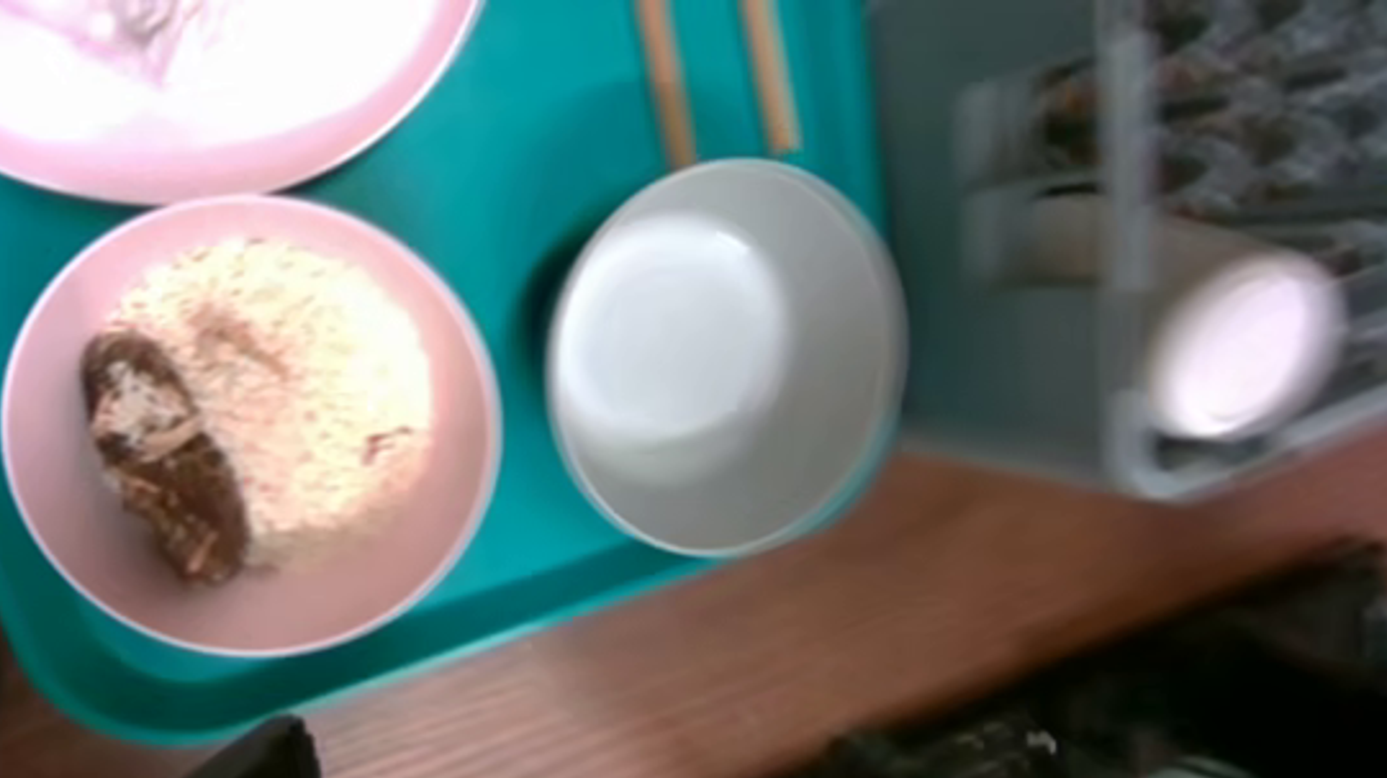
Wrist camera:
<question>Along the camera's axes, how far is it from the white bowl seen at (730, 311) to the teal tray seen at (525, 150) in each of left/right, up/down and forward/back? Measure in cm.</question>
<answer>Left: 7.0 centimeters, up: 4.6 centimeters and back: 2.9 centimeters</answer>
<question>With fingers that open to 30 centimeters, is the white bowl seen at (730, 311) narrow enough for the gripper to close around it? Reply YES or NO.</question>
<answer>YES</answer>
